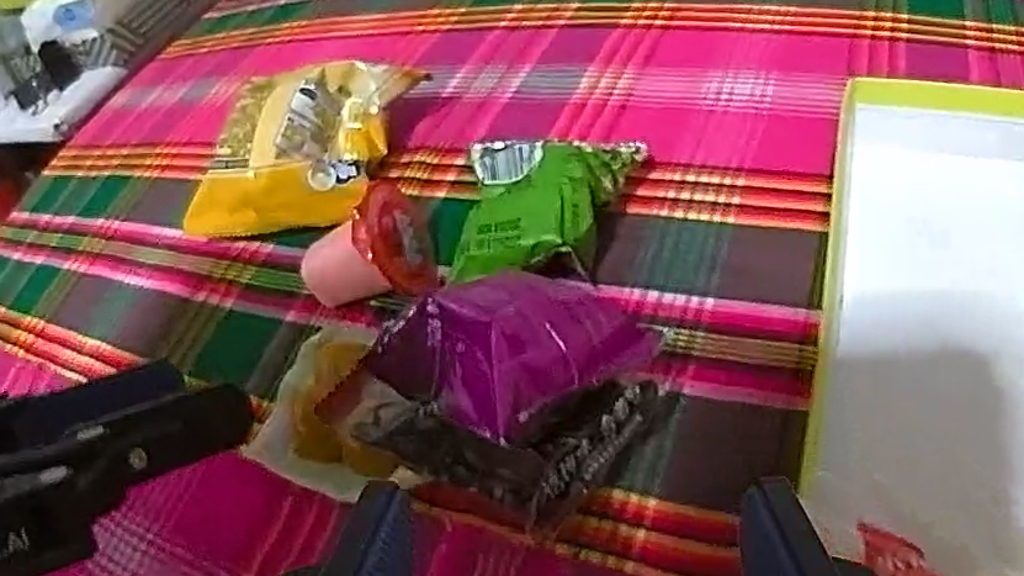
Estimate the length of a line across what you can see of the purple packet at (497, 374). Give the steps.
Physical size ≈ 4.8 cm
Edges: (461, 427), (564, 278)
Size in the image = √((564 - 461)² + (427 - 278)²) = 181 px
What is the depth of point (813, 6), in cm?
37.2
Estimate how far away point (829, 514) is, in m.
0.160
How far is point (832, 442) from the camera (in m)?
0.207
